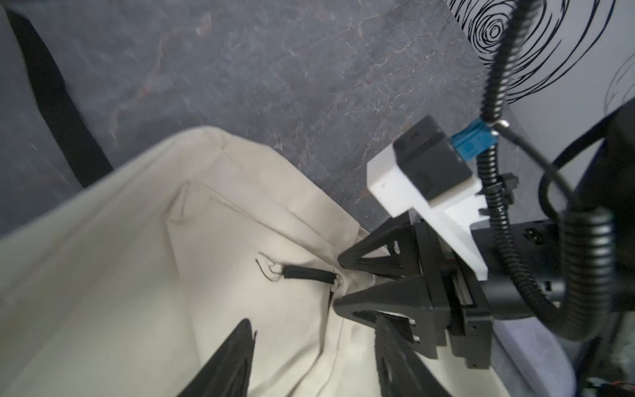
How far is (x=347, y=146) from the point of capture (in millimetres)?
304

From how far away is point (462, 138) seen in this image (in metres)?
0.11

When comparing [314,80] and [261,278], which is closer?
[261,278]

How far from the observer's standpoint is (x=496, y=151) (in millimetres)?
118

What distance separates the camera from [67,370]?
13.1cm

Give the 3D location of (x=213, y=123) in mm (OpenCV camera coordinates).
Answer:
(-115, -82, 251)

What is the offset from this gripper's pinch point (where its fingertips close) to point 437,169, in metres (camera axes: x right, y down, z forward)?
(0.062, -0.065, 0.017)

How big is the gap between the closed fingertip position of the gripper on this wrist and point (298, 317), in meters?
0.09

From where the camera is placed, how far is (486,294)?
14.0 centimetres

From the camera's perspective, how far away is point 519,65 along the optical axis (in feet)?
1.55

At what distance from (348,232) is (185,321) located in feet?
0.54

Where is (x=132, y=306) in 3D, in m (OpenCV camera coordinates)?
(-0.123, 0.066, 0.149)

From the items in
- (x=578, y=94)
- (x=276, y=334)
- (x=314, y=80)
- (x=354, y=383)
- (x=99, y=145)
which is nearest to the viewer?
(x=276, y=334)

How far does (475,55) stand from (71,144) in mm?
662

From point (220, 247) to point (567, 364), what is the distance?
45.3 centimetres

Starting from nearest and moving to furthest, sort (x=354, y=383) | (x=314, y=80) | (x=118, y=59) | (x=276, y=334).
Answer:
(x=276, y=334), (x=354, y=383), (x=118, y=59), (x=314, y=80)

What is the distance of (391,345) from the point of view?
0.250 ft

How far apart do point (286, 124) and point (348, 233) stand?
0.15 metres

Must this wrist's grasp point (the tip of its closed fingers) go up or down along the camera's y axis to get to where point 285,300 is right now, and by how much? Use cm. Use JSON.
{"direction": "down", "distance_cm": 2.5}

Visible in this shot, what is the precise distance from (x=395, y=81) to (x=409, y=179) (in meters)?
0.31

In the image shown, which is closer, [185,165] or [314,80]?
[185,165]

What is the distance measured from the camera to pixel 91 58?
0.23m

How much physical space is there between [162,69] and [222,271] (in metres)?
0.23

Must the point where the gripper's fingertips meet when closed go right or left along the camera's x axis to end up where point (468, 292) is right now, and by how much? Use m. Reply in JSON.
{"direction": "right", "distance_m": 0.091}

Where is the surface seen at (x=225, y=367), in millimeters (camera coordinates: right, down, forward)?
(-27, 47, 67)

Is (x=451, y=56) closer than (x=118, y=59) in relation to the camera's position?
No

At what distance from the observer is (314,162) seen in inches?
11.05
